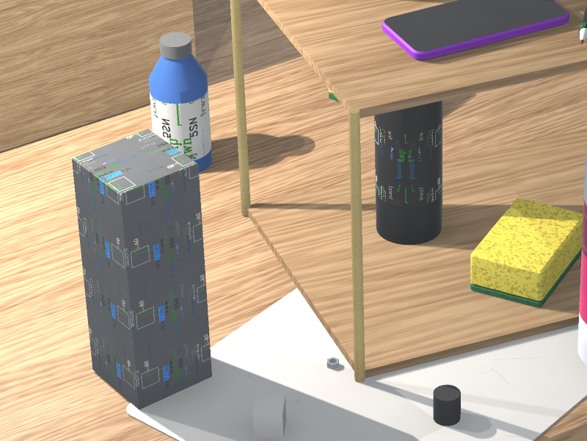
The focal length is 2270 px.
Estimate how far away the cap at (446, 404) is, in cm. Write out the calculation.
Real span ~ 3.2 cm
Endpoints: (446, 385), (446, 425)
Apparent span = 425 - 385 = 40 px
Depth = focal length * real span / apparent span = 2270 * 3.2 / 40 = 181.6 cm
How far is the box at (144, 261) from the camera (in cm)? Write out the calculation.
Real span ~ 22.2 cm
Endpoints: (132, 135), (158, 401)
Apparent span = sqrt((158 - 132)**2 + (401 - 135)**2) = 267 px
Depth = focal length * real span / apparent span = 2270 * 22.2 / 267 = 188.7 cm
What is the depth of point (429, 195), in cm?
202.0
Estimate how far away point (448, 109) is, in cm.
226.4
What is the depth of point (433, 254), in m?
2.03
